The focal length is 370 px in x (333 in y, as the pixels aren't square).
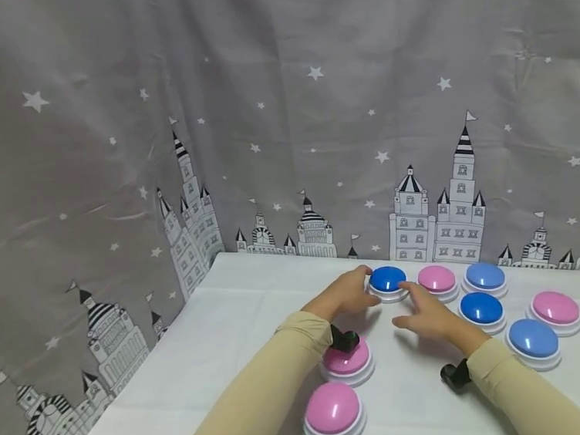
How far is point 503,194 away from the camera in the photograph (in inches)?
24.90

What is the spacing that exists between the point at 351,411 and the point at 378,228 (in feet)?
1.247

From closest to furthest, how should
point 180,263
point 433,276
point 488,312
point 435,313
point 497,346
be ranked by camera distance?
point 497,346, point 435,313, point 488,312, point 433,276, point 180,263

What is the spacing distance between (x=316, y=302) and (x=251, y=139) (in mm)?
360

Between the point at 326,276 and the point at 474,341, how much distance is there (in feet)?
1.166

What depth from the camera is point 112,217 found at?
56.8cm

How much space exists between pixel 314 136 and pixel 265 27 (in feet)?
0.671

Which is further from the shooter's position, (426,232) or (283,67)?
(426,232)

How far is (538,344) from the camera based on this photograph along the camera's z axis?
20.57 inches

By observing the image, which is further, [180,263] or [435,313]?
[180,263]

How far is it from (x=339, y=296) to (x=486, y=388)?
0.788ft

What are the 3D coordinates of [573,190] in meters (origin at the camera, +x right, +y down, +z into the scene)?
(0.491, -0.052, 0.566)

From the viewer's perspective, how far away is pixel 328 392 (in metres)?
0.529

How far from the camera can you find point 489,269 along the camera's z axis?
660 mm

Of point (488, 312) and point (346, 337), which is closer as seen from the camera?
point (346, 337)

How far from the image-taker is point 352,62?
59.3 cm

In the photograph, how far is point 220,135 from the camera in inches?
29.88

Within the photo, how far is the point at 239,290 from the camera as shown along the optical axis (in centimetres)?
79.7

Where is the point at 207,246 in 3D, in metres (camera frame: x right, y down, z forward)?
(-0.176, 0.069, 0.886)

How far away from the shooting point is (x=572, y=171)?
54.9cm

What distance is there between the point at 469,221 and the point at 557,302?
0.719 feet

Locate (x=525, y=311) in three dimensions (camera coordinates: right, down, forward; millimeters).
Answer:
(404, 183, 586)

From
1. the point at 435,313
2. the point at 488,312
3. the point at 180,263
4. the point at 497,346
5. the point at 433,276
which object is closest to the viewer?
the point at 497,346
